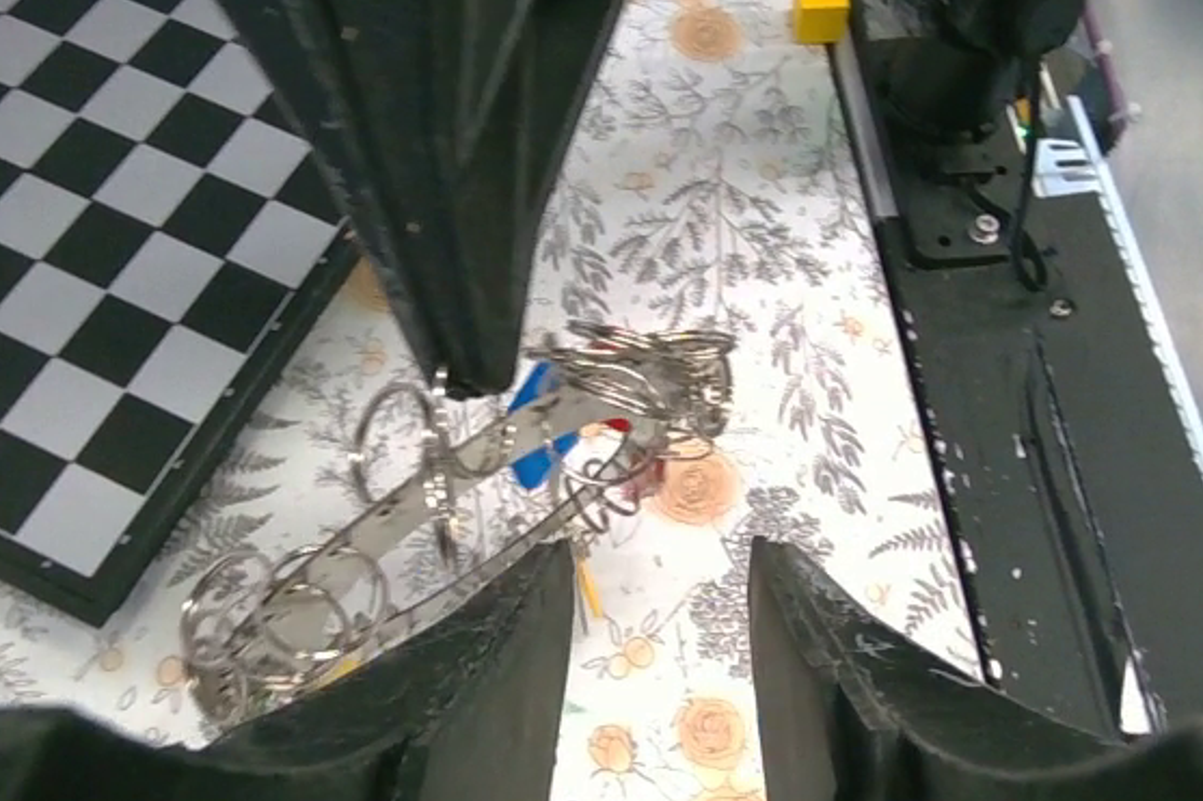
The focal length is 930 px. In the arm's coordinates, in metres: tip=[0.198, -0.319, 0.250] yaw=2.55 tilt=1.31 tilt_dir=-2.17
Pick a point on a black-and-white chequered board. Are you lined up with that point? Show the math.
Black-and-white chequered board: at (48, 262)
Where the gripper would land, going straight down: (636, 746)
Error right in the image ~ -0.262 m
Error up in the image ~ 0.198 m
Image right, in the arm's axes = (cos(yaw), sin(yaw)) = (cos(2.55), sin(2.55)) = (-0.830, 0.558)
Image up, in the arm's axes = (-sin(yaw), cos(yaw)) = (-0.558, -0.830)
Move = error right * image right + error up * image up = -0.262 * (-0.830, 0.558) + 0.198 * (-0.558, -0.830) = (0.107, -0.311) m
Goal = tip + move = (0.198, -0.319) + (0.107, -0.311) = (0.305, -0.630) m
Length of the move = sqrt(0.107**2 + (-0.311)**2) = 0.329 m
Lined up (within 0.02 m)? 0.329 >= 0.02, so no
